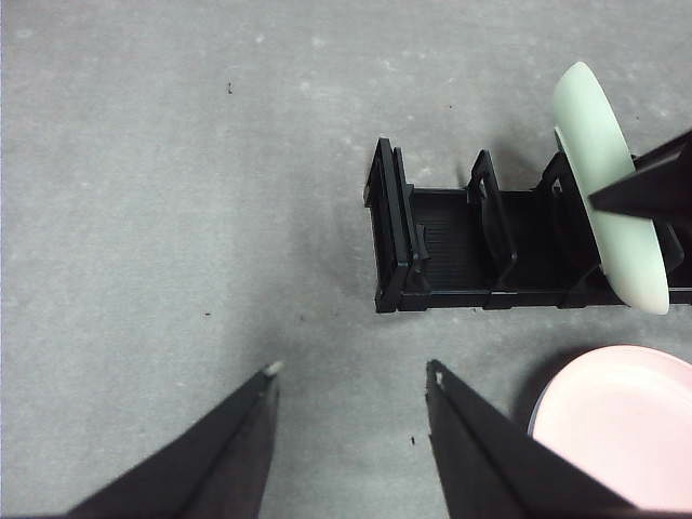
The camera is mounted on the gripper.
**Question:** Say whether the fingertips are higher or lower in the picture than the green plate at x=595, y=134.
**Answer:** lower

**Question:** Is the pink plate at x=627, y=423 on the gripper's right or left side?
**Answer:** right

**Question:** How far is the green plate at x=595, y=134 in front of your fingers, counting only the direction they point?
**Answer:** 20.6 centimeters

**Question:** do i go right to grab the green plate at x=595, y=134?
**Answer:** yes

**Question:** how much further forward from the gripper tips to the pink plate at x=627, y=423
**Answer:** 20.9 centimeters

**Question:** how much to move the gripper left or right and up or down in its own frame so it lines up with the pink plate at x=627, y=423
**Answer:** right by 21.1 centimeters and down by 18.2 centimeters

